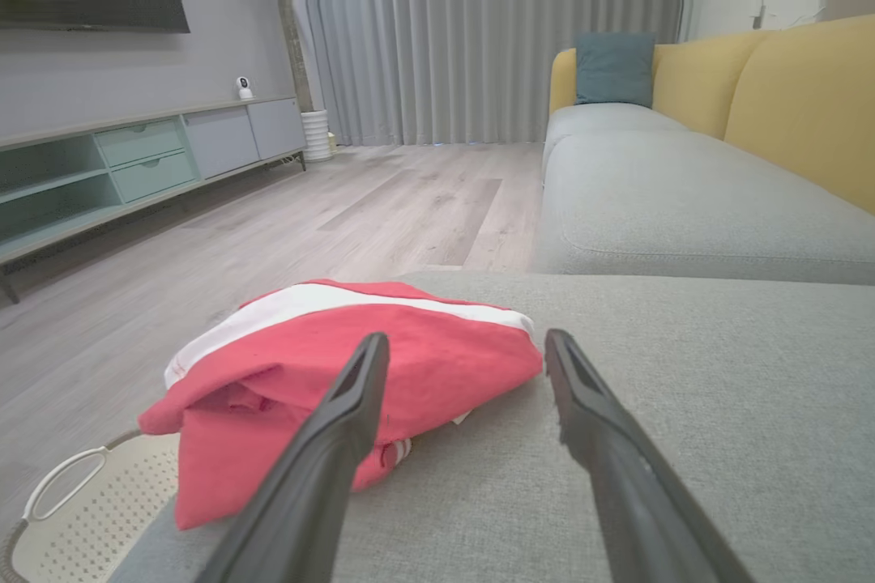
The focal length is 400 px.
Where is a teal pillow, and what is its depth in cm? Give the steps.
Location: (614, 53)
Endpoints: (576, 67), (651, 70)
Apparent span = √((651 − 576)² + (70 − 67)²) = 75 px
Physical span ≈ 43.1 cm
Depth = focal length × physical span / apparent span = 400 × 43.1 / 75 = 229.9 cm
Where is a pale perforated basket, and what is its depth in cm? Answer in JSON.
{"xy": [70, 541], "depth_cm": 49.3}
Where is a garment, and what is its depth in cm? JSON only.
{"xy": [254, 371], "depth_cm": 19.9}
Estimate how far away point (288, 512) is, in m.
0.061
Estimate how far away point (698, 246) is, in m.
0.568
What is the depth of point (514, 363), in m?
0.248
